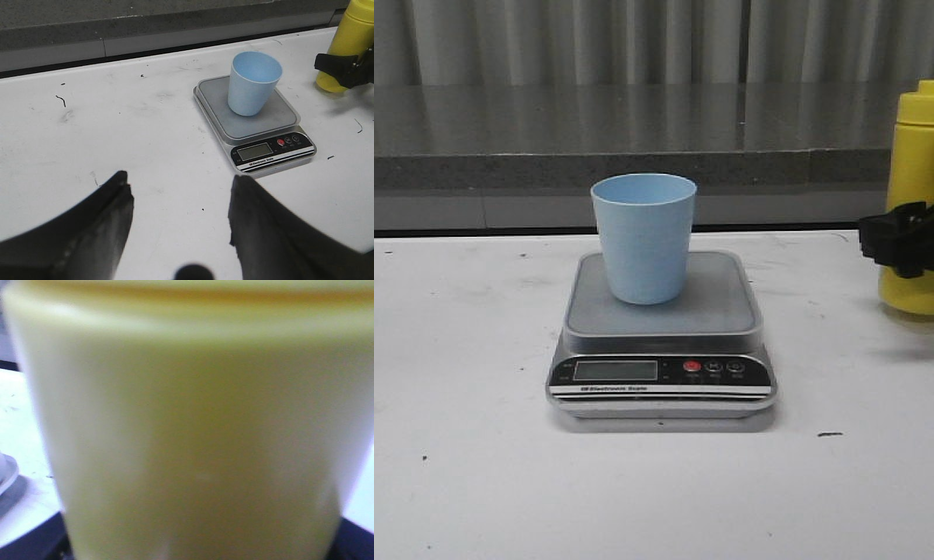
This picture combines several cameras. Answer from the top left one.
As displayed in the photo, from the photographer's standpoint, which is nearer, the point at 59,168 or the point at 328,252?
the point at 328,252

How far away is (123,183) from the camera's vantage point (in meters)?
0.107

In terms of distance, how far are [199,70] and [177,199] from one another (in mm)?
300

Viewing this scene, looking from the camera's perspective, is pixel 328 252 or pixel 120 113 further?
pixel 120 113

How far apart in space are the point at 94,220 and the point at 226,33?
0.642m

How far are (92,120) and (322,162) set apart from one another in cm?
38.6

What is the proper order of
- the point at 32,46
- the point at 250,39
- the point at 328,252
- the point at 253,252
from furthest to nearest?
1. the point at 250,39
2. the point at 32,46
3. the point at 253,252
4. the point at 328,252

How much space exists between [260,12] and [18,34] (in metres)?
0.483

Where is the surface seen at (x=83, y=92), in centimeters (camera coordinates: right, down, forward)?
(-19.1, -6.5, 52.8)

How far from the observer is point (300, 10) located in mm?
689

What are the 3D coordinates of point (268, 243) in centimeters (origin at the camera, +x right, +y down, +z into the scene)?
(2.3, 3.4, 8.4)

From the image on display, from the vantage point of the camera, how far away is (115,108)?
508mm

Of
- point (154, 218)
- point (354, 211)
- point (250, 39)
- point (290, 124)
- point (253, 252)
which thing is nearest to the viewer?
point (253, 252)

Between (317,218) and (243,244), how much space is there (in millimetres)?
352

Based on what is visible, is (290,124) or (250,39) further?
(250,39)

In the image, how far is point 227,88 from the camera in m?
0.512

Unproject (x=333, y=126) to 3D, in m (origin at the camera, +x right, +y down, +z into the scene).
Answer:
(0.269, -0.001, 0.530)

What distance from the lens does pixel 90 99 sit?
516 millimetres

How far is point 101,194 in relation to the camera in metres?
0.094

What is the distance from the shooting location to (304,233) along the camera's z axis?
7.6cm

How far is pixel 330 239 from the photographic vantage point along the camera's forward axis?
73 mm

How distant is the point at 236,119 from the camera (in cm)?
46.5

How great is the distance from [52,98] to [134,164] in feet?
0.676
